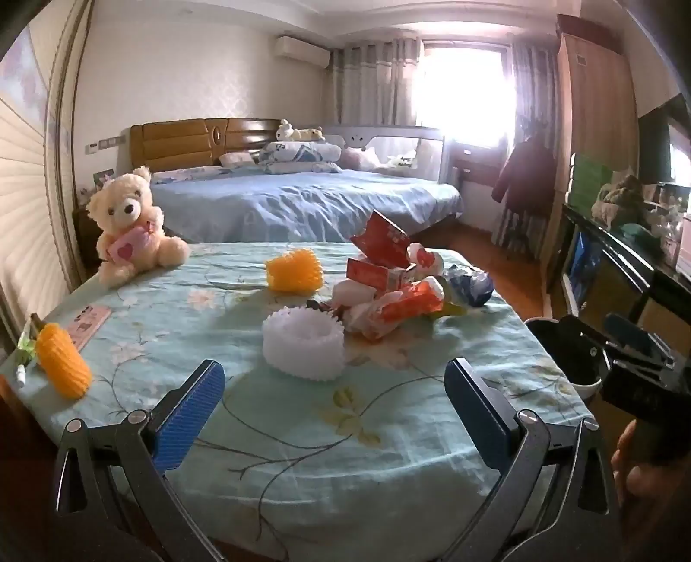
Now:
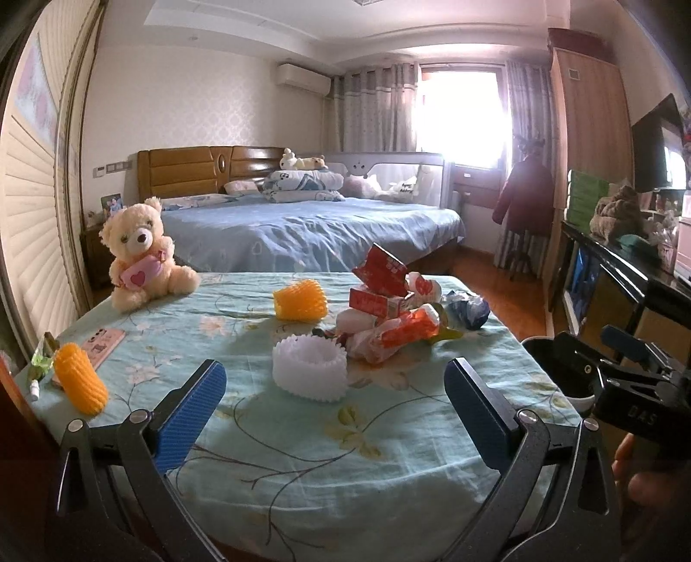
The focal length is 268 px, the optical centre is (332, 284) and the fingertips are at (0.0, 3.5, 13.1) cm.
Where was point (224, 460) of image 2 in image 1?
[210, 446]
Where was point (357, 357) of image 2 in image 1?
[354, 332]
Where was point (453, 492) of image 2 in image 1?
[457, 484]
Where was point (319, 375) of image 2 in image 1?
[313, 353]
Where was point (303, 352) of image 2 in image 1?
[296, 327]
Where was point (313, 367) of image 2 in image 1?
[306, 343]
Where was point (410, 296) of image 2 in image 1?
[411, 268]
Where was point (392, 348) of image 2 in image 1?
[393, 322]
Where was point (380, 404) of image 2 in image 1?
[379, 384]
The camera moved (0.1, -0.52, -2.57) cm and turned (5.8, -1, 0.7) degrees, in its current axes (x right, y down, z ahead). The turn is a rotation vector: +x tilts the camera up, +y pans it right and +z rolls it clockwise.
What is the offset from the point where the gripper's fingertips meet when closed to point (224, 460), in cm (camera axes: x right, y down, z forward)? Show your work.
Match in image 1: (210, 446)
Lens distortion: too large to triangulate
Estimated depth ≈ 18.4 cm
Right of the camera ≈ -9.5 cm
Down from the camera ≈ 15.5 cm
Offset = (right, down, depth) - fingertips = (-9.5, 15.5, 18.4) - (0.0, 3.5, 13.1) = (-9.5, 12.0, 5.3) cm
Between the fingers? no
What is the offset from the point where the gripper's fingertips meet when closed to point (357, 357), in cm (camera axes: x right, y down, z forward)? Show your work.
Match in image 1: (354, 332)
Lens distortion: small
Without the rotation = (354, 332) rotated by (-5.8, 1, -0.7) degrees = (360, 360)
Disparity in x = 360 - 357 = 3 px, too small to triangulate
Estimated depth ≈ 32.4 cm
Right of the camera ≈ 3.2 cm
Down from the camera ≈ 9.1 cm
Offset = (right, down, depth) - fingertips = (3.2, 9.1, 32.4) - (0.0, 3.5, 13.1) = (3.2, 5.6, 19.3) cm
Between the fingers? no
